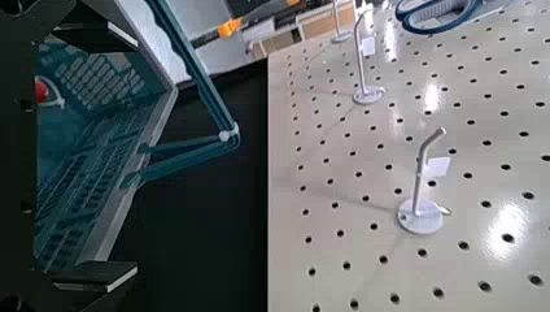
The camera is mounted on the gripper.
Tell me the depth offset from the spot at pixel (344, 293) to the spot at pixel (317, 170). Answer in m.
~0.088 metres.

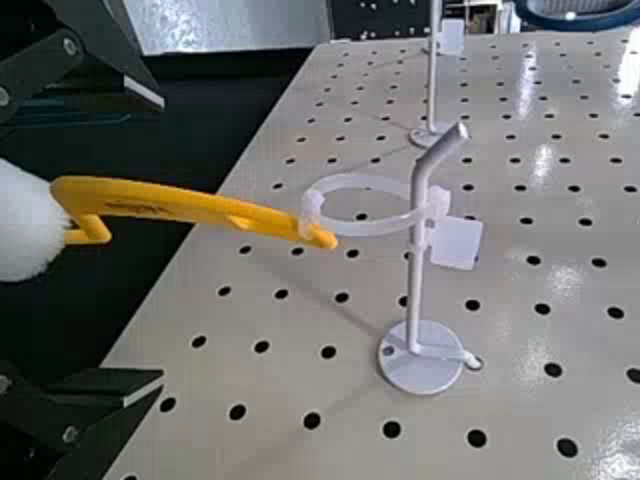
Tell me the depth offset from the spot at pixel (469, 389) to the spot at pixel (605, 149). Answer in m.
~0.097 metres.

